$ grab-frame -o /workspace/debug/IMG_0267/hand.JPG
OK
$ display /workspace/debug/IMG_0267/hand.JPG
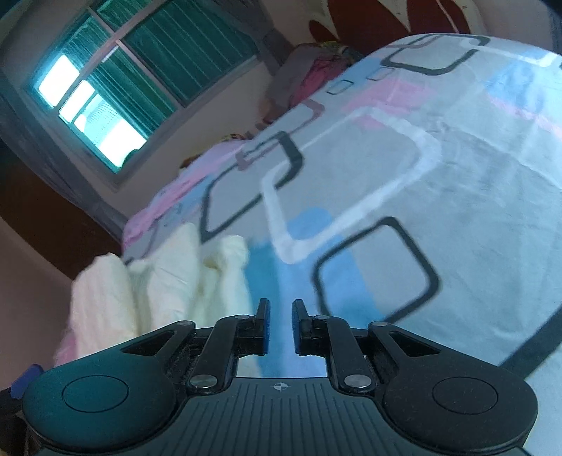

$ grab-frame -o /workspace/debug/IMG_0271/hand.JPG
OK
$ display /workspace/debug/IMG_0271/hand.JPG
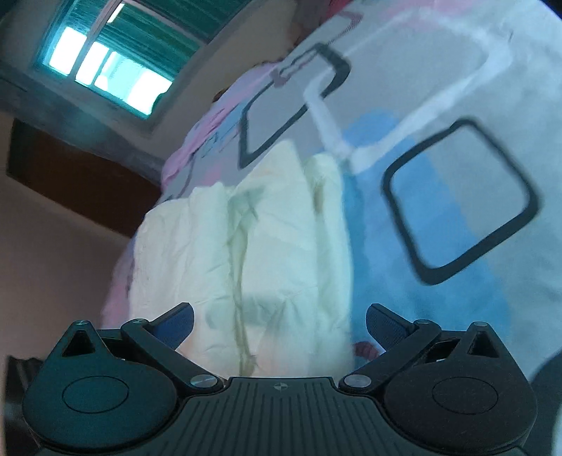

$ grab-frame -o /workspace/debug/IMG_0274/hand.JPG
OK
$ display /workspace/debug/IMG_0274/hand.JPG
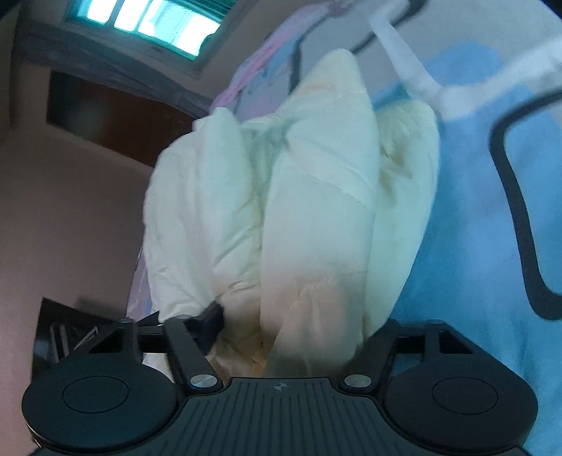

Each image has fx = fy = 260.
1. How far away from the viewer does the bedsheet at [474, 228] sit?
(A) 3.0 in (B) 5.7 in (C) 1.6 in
A
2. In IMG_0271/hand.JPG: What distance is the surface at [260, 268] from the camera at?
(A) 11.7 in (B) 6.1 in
B
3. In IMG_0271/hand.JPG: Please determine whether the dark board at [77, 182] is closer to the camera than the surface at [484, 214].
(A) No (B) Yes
A
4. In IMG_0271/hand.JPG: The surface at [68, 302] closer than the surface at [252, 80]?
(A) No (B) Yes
A
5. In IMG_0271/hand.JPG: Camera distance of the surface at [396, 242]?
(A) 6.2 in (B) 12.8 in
A
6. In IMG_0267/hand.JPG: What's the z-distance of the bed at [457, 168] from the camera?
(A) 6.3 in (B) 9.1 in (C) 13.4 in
B
